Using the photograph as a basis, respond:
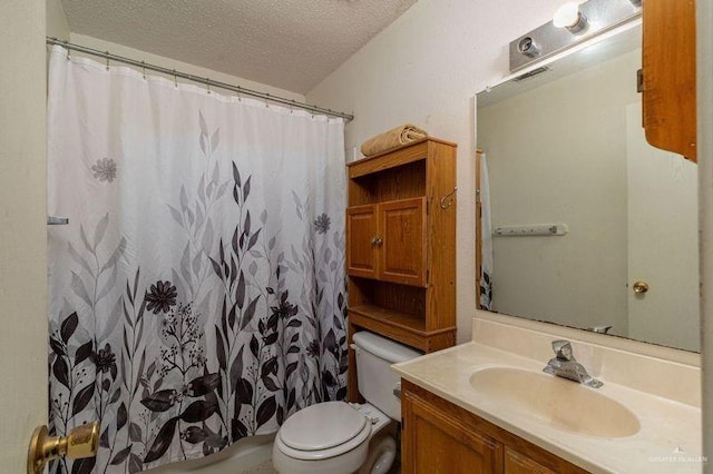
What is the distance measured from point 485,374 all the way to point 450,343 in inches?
11.9

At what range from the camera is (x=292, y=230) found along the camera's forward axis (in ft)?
5.74

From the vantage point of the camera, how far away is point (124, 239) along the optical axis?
4.49ft

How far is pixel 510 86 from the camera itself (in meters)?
1.19

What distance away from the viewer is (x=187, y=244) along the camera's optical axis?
4.89 feet

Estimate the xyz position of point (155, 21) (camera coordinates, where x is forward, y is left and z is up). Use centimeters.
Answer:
(166, 105, 112)

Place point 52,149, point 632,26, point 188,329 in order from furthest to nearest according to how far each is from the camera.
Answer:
1. point 188,329
2. point 52,149
3. point 632,26

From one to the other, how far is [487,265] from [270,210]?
1109 millimetres

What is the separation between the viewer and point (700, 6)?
256mm

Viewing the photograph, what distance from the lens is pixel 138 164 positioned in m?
1.41

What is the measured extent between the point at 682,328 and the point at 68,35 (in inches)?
113

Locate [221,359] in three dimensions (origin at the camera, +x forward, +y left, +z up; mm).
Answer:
(1550, 660, -600)

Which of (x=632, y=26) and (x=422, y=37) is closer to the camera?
(x=632, y=26)

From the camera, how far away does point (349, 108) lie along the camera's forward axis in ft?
6.74

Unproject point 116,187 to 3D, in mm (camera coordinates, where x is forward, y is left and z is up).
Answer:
(1365, 1031, 213)

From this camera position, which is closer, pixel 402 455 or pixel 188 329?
pixel 402 455

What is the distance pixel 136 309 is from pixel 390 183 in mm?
1351

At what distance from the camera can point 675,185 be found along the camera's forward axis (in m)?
0.85

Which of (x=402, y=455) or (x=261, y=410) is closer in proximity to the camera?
(x=402, y=455)

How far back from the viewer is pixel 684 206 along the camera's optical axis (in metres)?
0.84

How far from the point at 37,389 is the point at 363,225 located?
1.35 meters

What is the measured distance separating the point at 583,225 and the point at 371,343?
1018 mm

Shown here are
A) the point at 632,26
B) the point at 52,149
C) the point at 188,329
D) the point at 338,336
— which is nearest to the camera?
the point at 632,26
